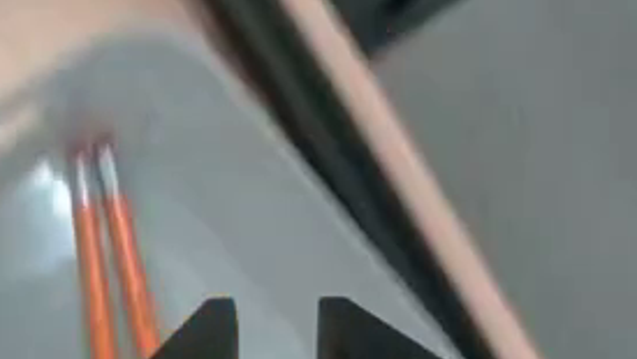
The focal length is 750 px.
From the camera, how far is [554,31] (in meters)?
1.45

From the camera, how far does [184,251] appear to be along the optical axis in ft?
0.86

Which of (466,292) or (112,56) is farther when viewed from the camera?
(466,292)

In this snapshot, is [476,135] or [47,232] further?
[476,135]

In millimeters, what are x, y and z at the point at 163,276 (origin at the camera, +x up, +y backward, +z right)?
(-34, -258, -55)

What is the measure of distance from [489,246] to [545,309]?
141 mm

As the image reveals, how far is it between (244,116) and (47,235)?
0.261 feet

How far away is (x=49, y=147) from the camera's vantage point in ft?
0.83

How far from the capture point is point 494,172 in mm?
1334

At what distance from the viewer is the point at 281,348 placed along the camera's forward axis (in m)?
0.27

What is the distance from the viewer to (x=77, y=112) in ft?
0.85

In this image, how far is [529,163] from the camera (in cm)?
136.3

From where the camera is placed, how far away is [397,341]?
9.0cm

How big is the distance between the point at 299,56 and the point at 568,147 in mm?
1208

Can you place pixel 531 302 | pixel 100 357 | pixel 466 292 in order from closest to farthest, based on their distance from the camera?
pixel 100 357
pixel 466 292
pixel 531 302

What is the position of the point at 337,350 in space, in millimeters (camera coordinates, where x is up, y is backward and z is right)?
(-21, -91, 2)

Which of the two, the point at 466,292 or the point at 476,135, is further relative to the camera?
the point at 476,135

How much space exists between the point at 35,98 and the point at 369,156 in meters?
0.12

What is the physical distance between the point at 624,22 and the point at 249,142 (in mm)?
1425

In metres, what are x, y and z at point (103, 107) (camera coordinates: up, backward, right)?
(0.026, -0.264, -0.078)

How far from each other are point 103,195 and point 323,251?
80 mm

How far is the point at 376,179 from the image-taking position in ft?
0.91

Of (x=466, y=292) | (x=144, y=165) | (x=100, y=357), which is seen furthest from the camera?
(x=466, y=292)
